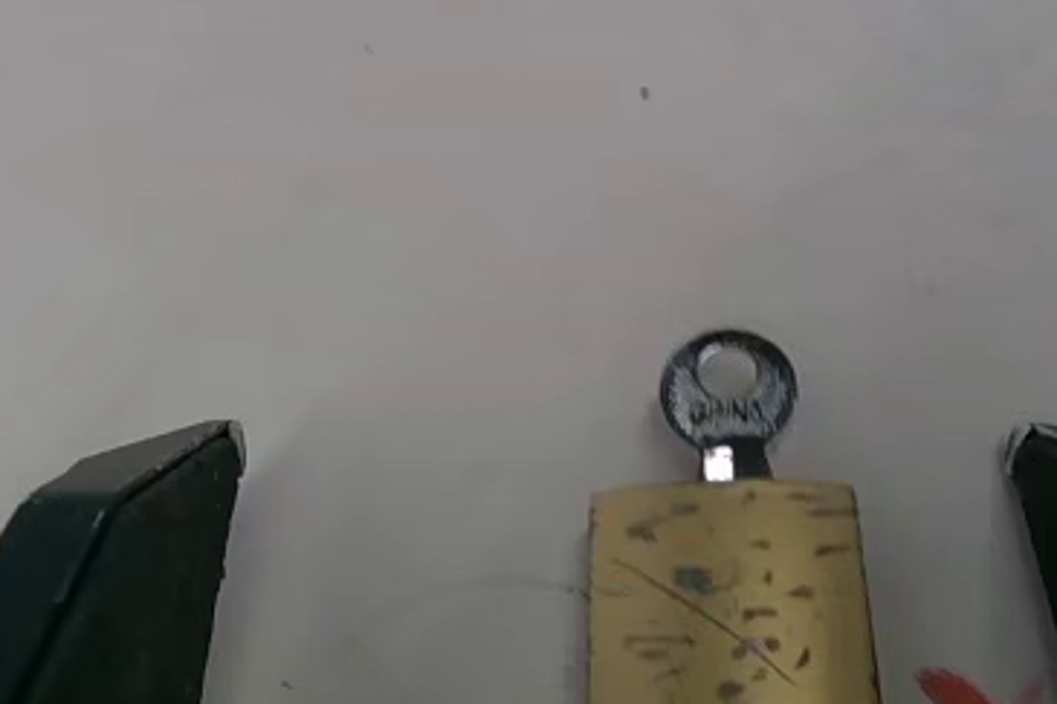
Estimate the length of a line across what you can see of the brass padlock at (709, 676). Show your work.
Physical size ≈ 2.2 cm
Edges: (591, 691), (873, 656)
Size in the image = √((873 - 591)² + (691 - 656)²) = 284 px
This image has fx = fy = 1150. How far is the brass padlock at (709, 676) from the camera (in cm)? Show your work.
Depth = focal length × physical size / size in the image = 1150 × 2.2 / 284 = 8.9 cm
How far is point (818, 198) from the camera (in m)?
0.115
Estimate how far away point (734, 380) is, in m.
0.105
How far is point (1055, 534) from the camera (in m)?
0.093
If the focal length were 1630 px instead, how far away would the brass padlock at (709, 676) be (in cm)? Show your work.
Depth = focal length × physical size / size in the image = 1630 × 2.2 / 284 = 12.6 cm
